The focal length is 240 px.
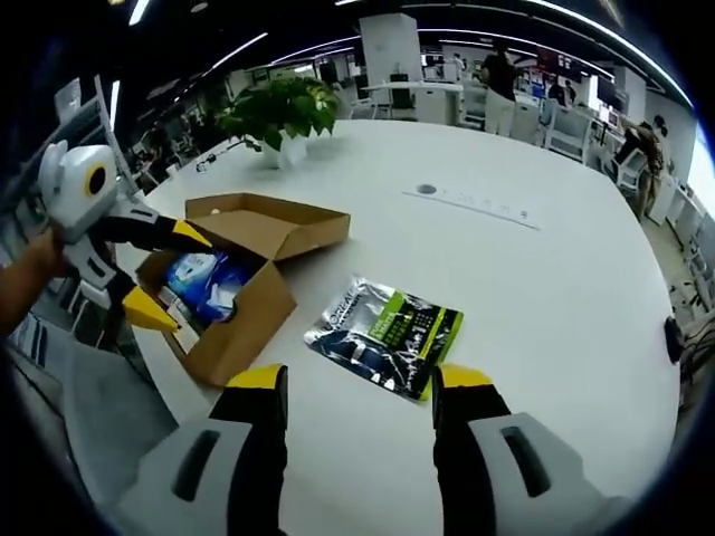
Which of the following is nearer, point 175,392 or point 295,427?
point 295,427

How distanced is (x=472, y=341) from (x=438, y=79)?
5.610 metres

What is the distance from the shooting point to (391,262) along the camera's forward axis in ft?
1.122

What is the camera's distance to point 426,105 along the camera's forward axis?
2416mm

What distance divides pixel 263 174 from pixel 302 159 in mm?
135

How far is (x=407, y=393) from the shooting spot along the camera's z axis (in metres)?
0.213

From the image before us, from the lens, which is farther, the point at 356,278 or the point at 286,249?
the point at 356,278

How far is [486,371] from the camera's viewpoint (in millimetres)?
213

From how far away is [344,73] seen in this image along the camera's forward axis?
441.1 centimetres

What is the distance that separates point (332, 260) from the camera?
361 mm

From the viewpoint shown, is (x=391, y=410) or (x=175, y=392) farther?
(x=175, y=392)

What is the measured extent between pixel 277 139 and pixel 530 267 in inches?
24.15

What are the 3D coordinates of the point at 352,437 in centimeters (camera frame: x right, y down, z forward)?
(-0.6, 17.4, 19.0)

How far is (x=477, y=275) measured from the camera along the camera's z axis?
303 millimetres

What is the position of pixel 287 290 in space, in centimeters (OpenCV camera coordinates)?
(-8.9, 3.4, 28.5)

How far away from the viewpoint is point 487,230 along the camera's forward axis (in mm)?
361

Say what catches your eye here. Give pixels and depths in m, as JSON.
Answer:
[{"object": "flat green-and-silver pouch", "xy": [385, 324], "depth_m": 0.273}, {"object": "shoe box", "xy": [248, 328], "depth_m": 0.239}, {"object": "tabletop", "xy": [536, 302], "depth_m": 0.255}, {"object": "potted plant", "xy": [279, 112], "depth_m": 0.511}]

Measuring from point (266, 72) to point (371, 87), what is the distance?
377.9cm
